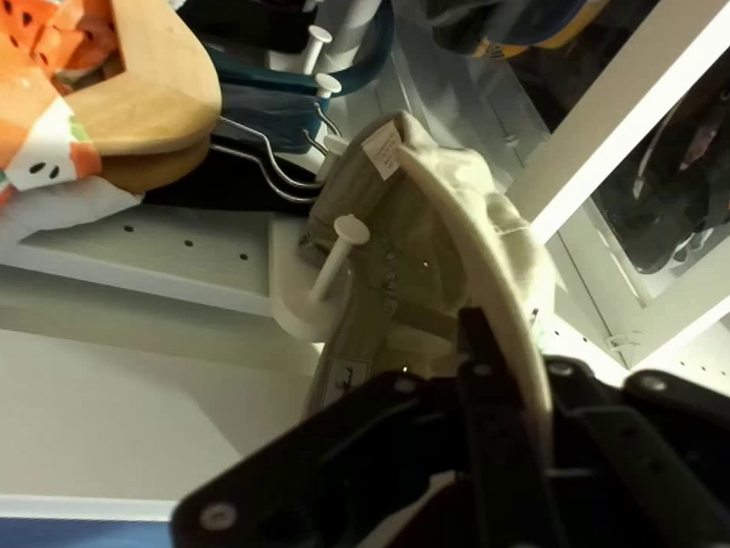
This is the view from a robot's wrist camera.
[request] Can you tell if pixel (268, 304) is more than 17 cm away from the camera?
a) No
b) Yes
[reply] b) Yes
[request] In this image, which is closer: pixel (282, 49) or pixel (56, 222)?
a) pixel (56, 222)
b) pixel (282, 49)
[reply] a) pixel (56, 222)
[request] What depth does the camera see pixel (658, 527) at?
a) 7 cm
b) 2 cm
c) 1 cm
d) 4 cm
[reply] a) 7 cm
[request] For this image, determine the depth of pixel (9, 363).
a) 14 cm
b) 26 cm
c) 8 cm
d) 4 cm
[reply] b) 26 cm
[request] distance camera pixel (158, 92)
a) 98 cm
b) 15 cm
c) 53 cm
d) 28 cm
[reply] d) 28 cm
